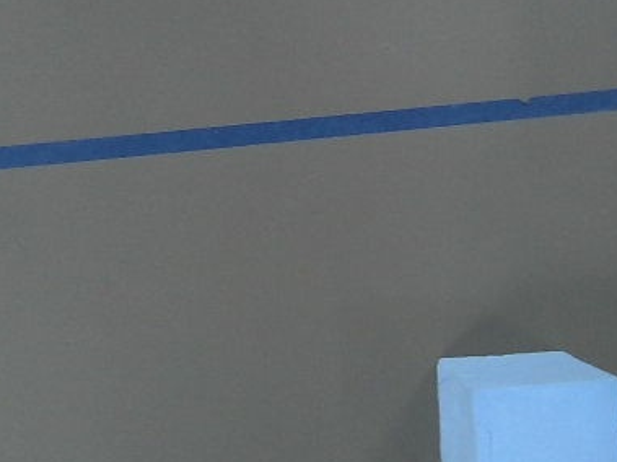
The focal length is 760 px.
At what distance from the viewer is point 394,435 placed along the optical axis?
0.36 m

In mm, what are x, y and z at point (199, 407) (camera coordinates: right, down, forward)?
(-50, 82, 355)

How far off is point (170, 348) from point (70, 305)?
0.163ft

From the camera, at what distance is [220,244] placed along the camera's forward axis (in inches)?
13.92

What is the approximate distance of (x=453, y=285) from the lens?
360 mm

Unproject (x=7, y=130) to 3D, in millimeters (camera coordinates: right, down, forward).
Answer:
(-138, -46, 347)

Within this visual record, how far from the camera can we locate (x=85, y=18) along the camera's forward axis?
1.142 ft

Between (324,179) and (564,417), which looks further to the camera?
(324,179)

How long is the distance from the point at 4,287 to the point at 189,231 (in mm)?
87

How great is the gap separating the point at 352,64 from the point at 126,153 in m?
0.11

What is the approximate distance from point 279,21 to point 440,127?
9.1cm

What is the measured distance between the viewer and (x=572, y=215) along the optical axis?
1.188 feet

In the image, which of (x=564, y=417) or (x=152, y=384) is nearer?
(x=564, y=417)

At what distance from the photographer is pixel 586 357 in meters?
0.36

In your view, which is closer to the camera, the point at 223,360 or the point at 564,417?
the point at 564,417

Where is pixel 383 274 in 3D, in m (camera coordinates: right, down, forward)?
(0.035, 0.020, 0.358)

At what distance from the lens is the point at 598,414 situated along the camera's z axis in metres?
0.30

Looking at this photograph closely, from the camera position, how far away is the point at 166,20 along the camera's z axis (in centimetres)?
35.0

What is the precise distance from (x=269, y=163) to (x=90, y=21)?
0.10m

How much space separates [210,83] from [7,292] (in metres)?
0.13

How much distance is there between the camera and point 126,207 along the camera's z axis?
0.35 m
